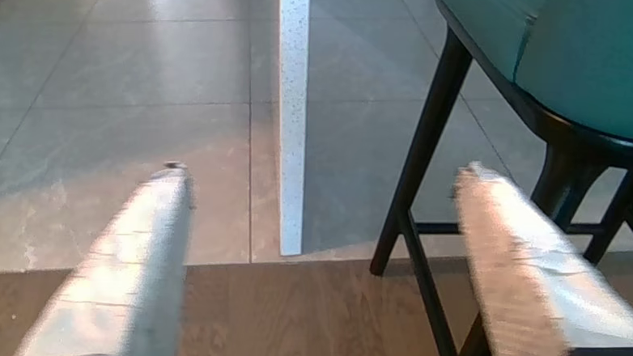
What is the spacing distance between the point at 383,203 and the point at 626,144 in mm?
778

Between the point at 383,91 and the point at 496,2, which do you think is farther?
the point at 383,91

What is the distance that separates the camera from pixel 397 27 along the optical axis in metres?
1.88

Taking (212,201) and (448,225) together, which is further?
(212,201)

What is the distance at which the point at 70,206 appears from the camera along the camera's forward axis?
1096 mm

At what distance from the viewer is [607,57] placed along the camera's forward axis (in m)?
0.35

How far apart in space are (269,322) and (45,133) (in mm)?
834

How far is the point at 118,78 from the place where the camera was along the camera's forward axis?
5.143 ft

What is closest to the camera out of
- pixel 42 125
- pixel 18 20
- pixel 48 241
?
pixel 48 241

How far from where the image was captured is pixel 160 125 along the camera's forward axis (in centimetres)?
137.3

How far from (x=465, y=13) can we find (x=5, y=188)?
3.457 ft

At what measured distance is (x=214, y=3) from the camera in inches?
79.25

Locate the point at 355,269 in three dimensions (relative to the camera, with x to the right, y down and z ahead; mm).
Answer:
(74, 176, 1004)

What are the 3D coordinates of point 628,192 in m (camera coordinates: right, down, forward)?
(0.494, 0.025, 0.865)

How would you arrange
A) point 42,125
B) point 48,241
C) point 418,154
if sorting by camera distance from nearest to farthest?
point 418,154
point 48,241
point 42,125

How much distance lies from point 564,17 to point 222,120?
1.12 m

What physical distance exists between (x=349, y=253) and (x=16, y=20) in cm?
159.8

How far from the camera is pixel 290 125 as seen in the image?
2.783 feet

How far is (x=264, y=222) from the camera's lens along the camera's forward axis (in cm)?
110.3

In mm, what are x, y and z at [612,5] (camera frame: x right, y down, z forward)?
(179, -104, 337)

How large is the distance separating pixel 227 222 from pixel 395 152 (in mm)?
459

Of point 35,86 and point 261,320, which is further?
point 35,86

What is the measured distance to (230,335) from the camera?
0.87 metres
